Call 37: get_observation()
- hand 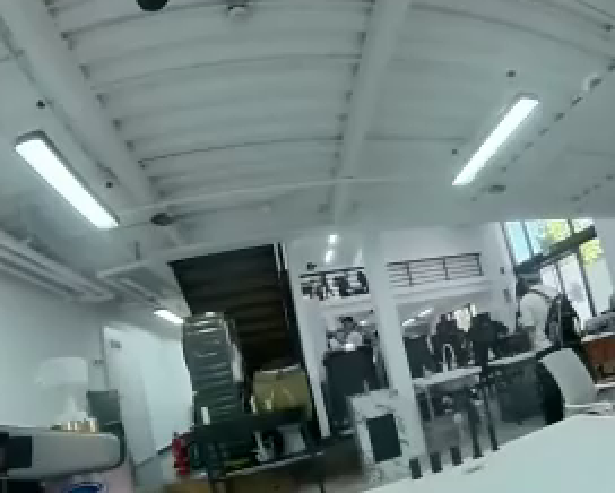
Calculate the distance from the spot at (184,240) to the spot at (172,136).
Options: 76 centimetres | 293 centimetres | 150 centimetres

150 centimetres

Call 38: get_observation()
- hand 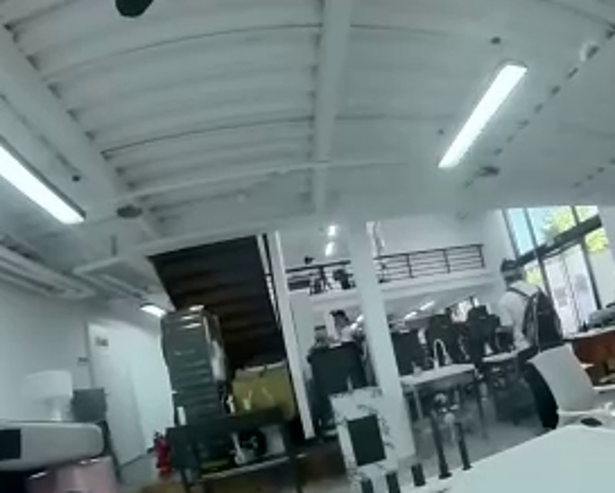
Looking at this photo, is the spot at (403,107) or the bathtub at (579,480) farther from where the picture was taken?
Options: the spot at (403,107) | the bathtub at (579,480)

the spot at (403,107)

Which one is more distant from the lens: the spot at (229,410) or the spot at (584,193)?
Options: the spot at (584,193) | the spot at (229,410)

the spot at (584,193)

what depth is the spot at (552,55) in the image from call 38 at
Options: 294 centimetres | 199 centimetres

199 centimetres

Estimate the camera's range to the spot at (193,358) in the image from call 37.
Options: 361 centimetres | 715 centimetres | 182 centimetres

361 centimetres

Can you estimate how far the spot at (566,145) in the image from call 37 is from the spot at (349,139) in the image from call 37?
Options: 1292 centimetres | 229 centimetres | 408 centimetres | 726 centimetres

229 centimetres

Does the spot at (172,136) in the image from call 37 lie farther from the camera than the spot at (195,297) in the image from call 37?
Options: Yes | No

No

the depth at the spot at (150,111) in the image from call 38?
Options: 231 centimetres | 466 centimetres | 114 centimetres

231 centimetres

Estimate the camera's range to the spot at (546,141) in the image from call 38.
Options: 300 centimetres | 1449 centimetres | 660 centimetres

300 centimetres

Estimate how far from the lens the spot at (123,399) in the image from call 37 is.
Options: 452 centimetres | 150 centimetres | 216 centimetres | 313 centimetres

452 centimetres

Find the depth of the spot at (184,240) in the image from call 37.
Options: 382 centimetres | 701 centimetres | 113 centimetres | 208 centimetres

382 centimetres

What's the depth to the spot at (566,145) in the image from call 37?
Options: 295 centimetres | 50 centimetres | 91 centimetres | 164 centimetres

295 centimetres

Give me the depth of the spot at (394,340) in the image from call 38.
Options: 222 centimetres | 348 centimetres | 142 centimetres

348 centimetres

